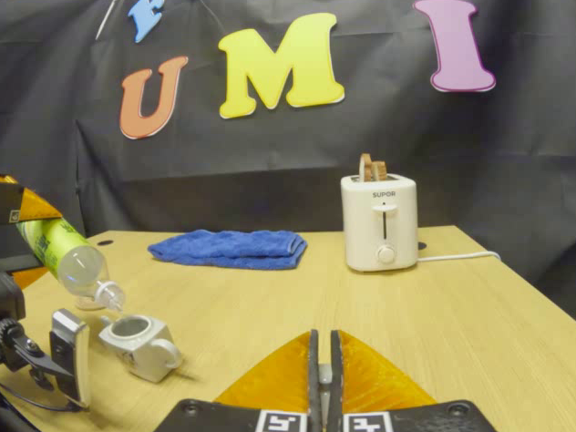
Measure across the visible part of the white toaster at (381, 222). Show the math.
Actual size ≈ 12.1 cm
Edge pixels: (343, 224), (416, 221)
Size in the image = √((416 − 343)² + (224 − 221)²) = 73 px
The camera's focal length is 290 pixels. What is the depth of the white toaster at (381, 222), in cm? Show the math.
Distance from the camera = focal length × actual size / size in the image = 290 × 12.1 / 73 = 48.1 cm
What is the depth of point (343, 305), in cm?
37.4
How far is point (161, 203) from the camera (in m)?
0.816
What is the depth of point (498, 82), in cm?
53.4
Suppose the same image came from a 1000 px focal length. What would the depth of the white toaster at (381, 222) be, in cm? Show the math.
Distance from the camera = focal length × actual size / size in the image = 1000 × 12.1 / 73 = 165.8 cm
